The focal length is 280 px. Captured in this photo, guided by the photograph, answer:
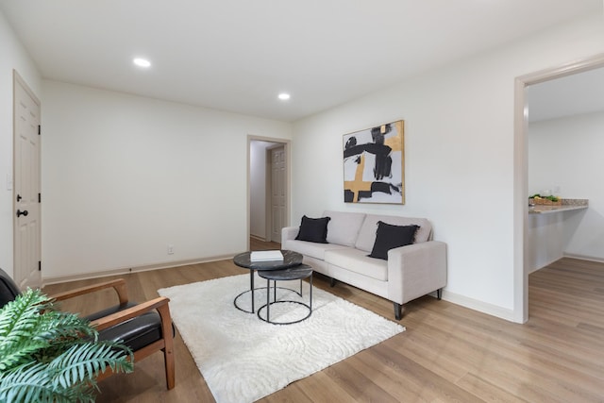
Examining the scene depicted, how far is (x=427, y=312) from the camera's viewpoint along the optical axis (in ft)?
8.91

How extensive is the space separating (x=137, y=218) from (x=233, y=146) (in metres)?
1.89

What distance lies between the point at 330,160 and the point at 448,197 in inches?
80.1

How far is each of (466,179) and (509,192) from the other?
1.30 feet

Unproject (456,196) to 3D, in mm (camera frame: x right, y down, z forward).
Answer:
(1628, -50, 2959)

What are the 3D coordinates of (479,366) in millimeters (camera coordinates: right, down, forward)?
(1187, 1102, 1872)

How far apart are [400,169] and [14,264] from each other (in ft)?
13.2

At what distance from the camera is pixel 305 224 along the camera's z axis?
415 centimetres

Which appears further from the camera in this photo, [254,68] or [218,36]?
[254,68]

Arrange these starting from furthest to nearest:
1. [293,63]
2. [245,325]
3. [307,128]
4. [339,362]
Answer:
[307,128] > [293,63] > [245,325] > [339,362]

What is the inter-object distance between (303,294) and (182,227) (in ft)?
7.84

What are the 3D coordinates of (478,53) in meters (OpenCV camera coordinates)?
(1.73, -1.46, 2.76)

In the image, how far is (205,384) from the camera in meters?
1.70

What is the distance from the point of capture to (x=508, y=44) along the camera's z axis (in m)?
2.57

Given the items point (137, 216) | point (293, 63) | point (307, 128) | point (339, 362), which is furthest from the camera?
point (307, 128)

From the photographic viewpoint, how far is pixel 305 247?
375 cm

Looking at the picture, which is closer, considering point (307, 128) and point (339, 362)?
point (339, 362)

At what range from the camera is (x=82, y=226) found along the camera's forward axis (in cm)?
373

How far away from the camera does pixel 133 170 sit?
13.3 ft

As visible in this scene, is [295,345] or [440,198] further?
[440,198]

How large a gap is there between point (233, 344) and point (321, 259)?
159 centimetres

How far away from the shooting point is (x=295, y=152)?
18.0 ft

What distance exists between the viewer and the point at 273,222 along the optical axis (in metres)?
6.57
